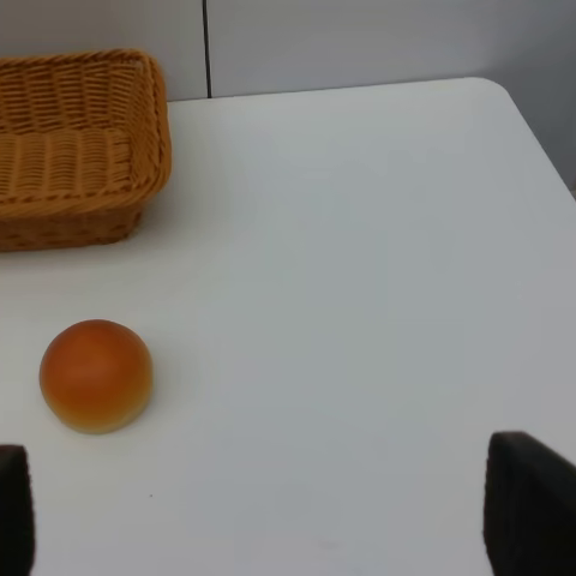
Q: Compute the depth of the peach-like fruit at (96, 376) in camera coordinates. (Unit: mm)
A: 411 mm
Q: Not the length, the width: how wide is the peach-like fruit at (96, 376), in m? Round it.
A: 0.07 m
